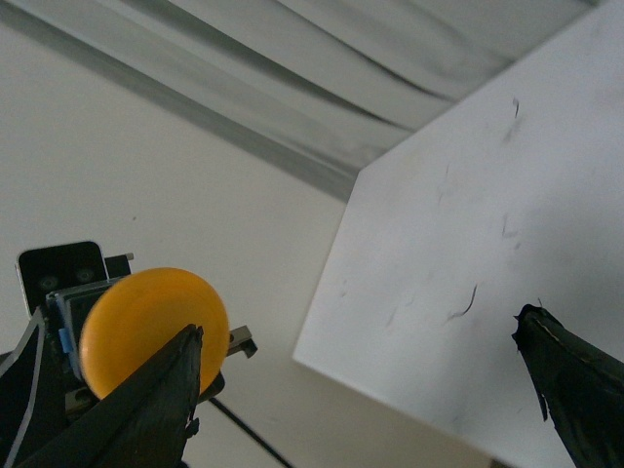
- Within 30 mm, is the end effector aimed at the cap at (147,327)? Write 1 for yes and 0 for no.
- 0
